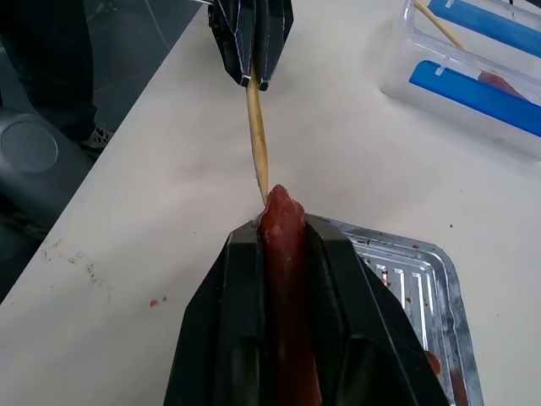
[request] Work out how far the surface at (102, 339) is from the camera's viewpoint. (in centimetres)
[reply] 16.9 centimetres
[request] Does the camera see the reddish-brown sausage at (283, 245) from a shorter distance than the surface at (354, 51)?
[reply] Yes
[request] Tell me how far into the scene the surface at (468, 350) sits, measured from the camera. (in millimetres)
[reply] 180 millimetres
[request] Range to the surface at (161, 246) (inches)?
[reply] 7.9 inches
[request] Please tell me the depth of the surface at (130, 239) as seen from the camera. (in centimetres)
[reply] 20.0 centimetres
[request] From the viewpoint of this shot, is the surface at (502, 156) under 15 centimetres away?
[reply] No
